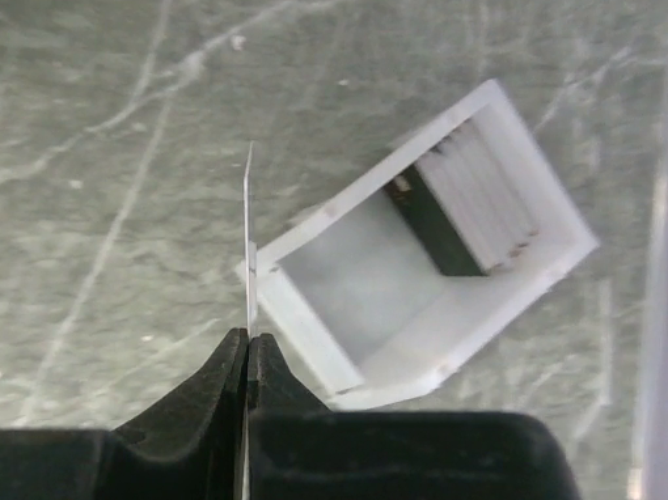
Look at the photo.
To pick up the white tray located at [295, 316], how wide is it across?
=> 121 millimetres
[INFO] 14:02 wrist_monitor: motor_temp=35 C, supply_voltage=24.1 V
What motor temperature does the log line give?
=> The log line gives a motor temperature of 35 C.
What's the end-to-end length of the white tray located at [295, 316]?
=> 187 millimetres
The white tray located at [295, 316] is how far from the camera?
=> 315 millimetres
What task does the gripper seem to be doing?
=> Putting thin, flat items into a box
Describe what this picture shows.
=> A dark gripper holds a thin, flat item seen edge-on over a grey-green marbled surface, beside an open white box with several similar flat items standing at one end.
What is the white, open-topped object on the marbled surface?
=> A box or tray
